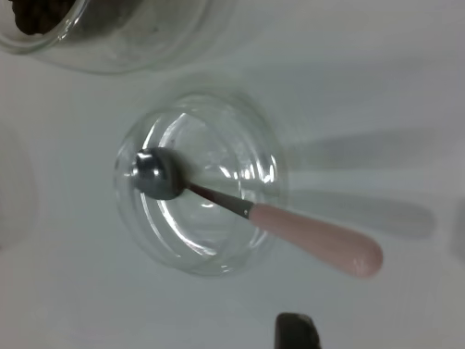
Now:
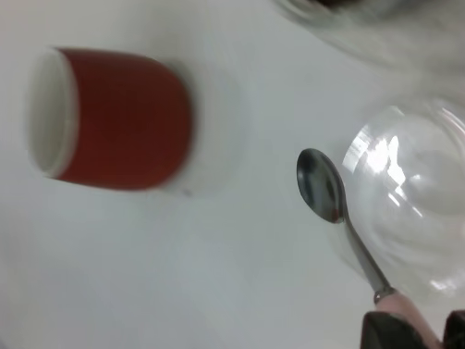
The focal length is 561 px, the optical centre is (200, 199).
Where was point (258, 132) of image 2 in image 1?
[42, 169]
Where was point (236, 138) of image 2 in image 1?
[25, 181]
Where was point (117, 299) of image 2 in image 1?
out of view
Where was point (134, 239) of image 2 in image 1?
out of view
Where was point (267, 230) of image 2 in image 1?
[78, 256]
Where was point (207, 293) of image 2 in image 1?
[45, 339]
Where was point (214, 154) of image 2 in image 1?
[11, 202]
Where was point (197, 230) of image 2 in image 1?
[18, 281]
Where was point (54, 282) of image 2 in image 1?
out of view
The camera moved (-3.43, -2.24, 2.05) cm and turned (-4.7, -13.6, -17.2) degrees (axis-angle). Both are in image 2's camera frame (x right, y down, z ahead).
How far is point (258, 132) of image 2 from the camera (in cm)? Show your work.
Same point in image 1: (42, 169)
Lens distortion: small
Without the rotation = (42, 169) rotated by (4.7, 13.6, 17.2) degrees = (199, 100)
Disparity in x = 199 − 258 = -59 px
Pixels from centre = 199 − 200 = -1 px
Depth = (focal length × move right − pixels from centre × move ahead) ÷ disparity = (561 × (-3.43) − (-1) × 2.05) ÷ (-59) = (-1924.23 − (-2.05)) ÷ (-59) = -1922.18 ÷ (-59) = 32.6 cm
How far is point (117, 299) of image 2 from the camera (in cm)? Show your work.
Same point in image 1: out of view, so can't triangulate
Depth by eye ≈ 46.7 cm
